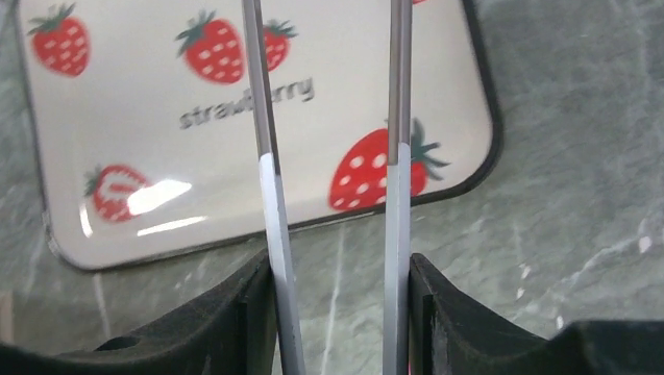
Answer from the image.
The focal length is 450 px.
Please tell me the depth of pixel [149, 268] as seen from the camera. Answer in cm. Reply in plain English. From where the picture was taken, pixel [149, 268] is about 36.4 centimetres away.
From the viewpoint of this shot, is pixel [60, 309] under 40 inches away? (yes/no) Yes
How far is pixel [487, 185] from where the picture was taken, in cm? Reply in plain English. The distance between the lens and pixel [487, 185] is 30.8 centimetres.
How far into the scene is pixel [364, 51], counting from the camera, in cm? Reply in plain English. From where the picture was taken, pixel [364, 51] is about 33.3 centimetres away.
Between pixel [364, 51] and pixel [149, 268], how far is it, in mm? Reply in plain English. The distance separating pixel [149, 268] and pixel [364, 51] is roughly 236 millimetres.
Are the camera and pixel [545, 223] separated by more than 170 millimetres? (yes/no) Yes
